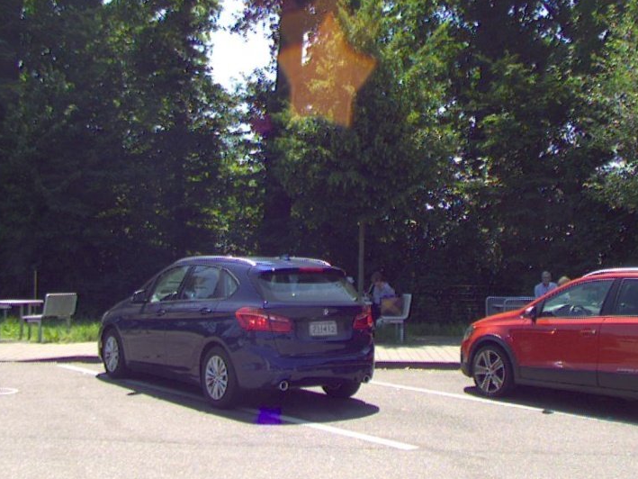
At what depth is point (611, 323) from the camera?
9.28 metres

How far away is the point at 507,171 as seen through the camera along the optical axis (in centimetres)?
2685

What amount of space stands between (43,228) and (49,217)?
1.23 ft

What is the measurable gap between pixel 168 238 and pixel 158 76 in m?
6.41

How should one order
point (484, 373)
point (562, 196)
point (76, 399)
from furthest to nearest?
1. point (562, 196)
2. point (484, 373)
3. point (76, 399)

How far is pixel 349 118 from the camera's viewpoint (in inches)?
706

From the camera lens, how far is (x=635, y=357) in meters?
9.05

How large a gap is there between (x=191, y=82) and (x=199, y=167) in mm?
2790

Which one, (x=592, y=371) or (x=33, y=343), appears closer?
(x=592, y=371)

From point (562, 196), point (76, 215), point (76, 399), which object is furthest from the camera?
point (76, 215)

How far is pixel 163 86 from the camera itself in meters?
26.1

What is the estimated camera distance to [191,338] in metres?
9.76

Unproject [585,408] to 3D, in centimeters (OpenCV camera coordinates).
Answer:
(278, 171, 953)

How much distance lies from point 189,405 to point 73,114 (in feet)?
65.0

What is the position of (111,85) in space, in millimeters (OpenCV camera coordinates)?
(-6629, -4730, 28124)

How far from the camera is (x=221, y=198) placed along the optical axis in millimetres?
27151

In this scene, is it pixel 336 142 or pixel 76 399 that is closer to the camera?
pixel 76 399

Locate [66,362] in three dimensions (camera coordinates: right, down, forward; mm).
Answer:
(-3743, 1738, 12923)

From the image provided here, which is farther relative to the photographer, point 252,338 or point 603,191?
point 603,191

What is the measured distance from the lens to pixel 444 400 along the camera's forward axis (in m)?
9.97

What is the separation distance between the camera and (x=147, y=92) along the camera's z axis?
26079 mm

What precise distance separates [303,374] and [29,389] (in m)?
3.50

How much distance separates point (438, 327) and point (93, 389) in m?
12.6
